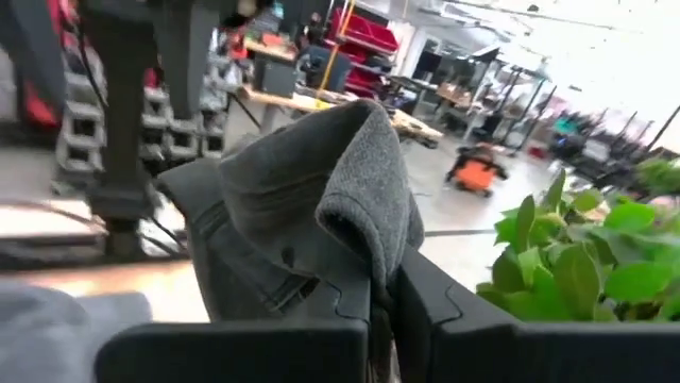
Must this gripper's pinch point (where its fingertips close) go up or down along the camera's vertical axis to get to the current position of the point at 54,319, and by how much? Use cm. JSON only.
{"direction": "down", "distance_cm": 12.8}

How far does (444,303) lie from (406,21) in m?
6.58

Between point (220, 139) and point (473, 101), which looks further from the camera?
point (473, 101)

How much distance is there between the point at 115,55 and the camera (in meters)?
0.40

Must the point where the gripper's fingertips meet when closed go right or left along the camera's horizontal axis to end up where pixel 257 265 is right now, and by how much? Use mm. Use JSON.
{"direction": "left", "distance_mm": 46}

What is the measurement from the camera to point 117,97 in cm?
43.3

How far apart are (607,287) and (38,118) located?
9.298 feet

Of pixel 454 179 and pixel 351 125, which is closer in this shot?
pixel 351 125

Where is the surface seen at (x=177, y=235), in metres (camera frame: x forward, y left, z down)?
(0.644, 0.306, 0.078)

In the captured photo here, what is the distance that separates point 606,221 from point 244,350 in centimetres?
26.0

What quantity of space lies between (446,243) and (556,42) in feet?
14.25

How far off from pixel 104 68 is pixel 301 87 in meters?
2.46

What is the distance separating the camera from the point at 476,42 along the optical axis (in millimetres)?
5669

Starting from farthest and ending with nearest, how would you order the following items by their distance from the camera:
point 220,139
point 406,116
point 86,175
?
point 406,116 > point 220,139 > point 86,175

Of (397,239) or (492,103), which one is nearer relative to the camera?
(397,239)

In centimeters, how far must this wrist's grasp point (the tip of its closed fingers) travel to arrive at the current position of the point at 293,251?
3.8

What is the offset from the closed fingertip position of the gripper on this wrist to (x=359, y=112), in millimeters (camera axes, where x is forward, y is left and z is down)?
(12, 4, -47)

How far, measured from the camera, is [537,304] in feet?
0.65

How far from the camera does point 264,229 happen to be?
14.0 cm

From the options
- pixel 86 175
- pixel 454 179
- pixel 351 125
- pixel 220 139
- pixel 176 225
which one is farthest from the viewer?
pixel 454 179

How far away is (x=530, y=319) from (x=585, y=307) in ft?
0.10

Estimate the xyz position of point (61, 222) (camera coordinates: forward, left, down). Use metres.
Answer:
(0.592, 0.487, 0.050)

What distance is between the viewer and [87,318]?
0.42 m

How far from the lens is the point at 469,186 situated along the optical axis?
4.66 metres

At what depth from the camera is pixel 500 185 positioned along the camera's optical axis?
5.16 m

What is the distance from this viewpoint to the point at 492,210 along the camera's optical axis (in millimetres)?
4242

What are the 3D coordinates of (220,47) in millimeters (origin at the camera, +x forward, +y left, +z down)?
(2007, 707, -857)
